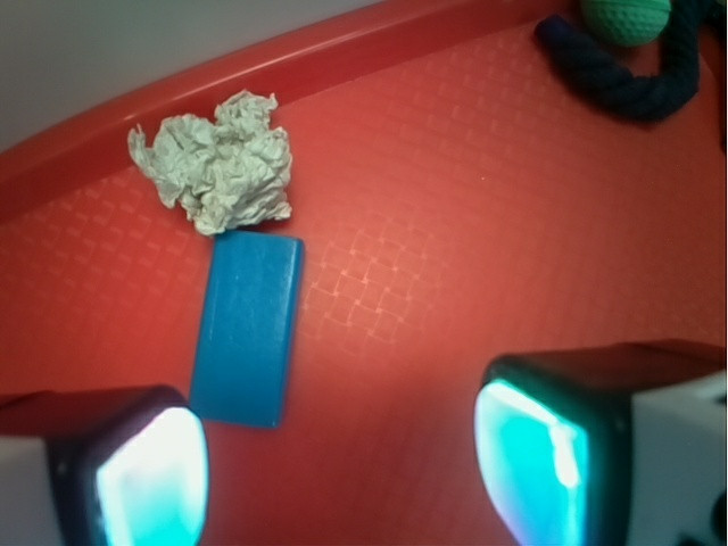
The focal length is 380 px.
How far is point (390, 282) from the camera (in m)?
0.135
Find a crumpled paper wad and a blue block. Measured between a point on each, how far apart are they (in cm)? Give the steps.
Crumpled paper wad: pixel (217, 159), depth ≈ 11.5 cm
Blue block: pixel (248, 328), depth ≈ 11.9 cm
Gap across the image ≈ 5.3 cm
Depth gap = 11.9 - 11.5 = 0.4 cm
Total distance = sqrt(gap across the image^2 + depth gap^2) = sqrt(5.3^2 + 0.4^2) = 5.3 cm
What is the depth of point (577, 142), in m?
0.147
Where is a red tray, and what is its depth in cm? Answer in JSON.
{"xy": [478, 217], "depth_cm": 14.0}
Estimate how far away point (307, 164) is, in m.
0.140
